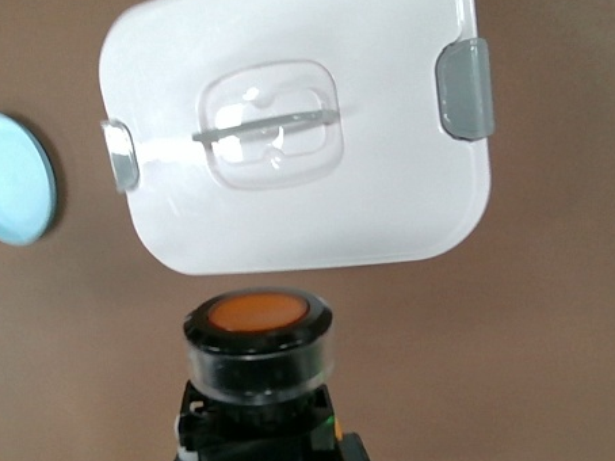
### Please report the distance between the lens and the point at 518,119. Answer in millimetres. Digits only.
504

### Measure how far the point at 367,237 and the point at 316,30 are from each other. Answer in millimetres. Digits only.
163

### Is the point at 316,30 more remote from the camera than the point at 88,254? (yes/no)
No

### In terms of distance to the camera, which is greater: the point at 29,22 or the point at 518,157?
point at 29,22

